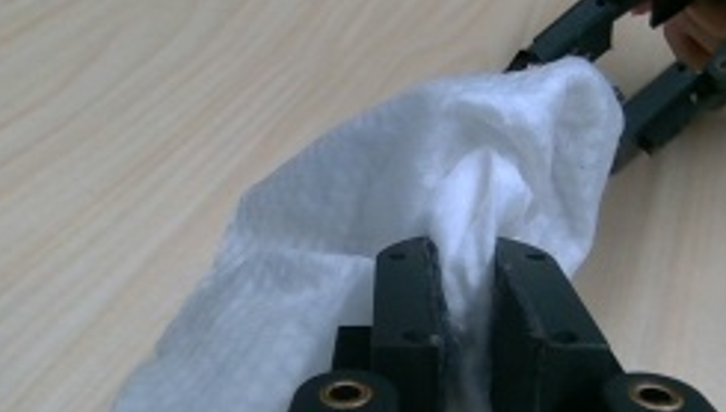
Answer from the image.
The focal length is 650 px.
What's the front-to-back distance from point (x=419, y=149) to point (x=102, y=303), relative to the camera?
(A) 47.6 cm (B) 6.9 cm (C) 25.0 cm (D) 13.1 cm
B
What's the front-to-back distance from point (x=724, y=297) to point (x=665, y=57), relative to the camera?
(A) 35.8 cm (B) 5.9 cm (C) 10.7 cm (D) 19.6 cm
C
What's the front-to-back distance from point (x=549, y=288) to point (x=511, y=22), relative to the camera?
(A) 24.2 cm (B) 11.2 cm
A
How far does point (x=665, y=57) sit from point (x=419, y=149)?
(A) 26.1 cm (B) 12.8 cm
A
